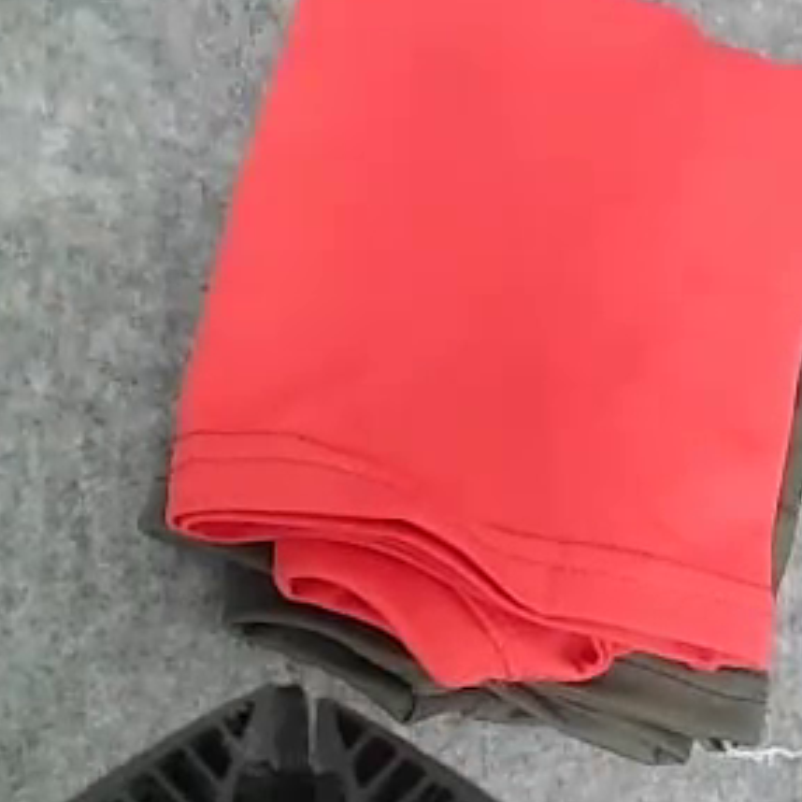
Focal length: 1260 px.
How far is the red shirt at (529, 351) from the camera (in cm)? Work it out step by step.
True span ≈ 18.6 cm
Edges: (410, 718), (644, 0)
Span in pixels = √((644 − 410)² + (718 − 0)²) = 755 px
Depth = focal length × true span / span in pixels = 1260 × 18.6 / 755 = 31.0 cm
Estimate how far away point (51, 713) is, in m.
0.287
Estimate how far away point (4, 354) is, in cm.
28.6
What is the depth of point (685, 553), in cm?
28.3
